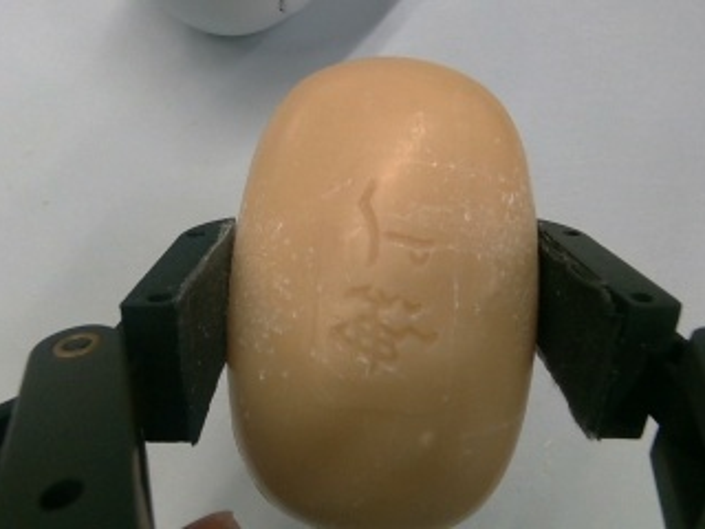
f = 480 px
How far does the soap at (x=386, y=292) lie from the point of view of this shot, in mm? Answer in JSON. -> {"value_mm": 77}
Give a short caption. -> A tan, oval bar of soap with engraved characters sits between two dark gripper jaws.
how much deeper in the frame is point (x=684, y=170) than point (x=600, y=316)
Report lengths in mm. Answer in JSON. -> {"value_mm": 121}
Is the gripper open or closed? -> Closed around the object.
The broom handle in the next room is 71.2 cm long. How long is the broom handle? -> 71.2 cm
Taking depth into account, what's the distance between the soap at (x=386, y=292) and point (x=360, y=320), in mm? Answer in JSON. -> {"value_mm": 6}
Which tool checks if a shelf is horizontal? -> A spirit level.
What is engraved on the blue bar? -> The bar is tan, not blue; it has engraved characters.
